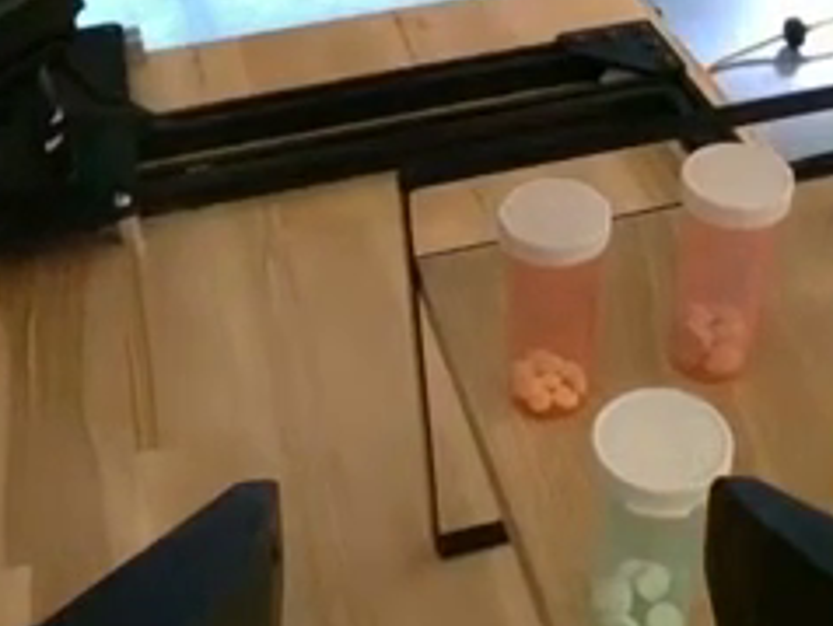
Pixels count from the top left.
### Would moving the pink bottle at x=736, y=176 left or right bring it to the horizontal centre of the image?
left

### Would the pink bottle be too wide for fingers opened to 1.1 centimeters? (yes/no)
yes

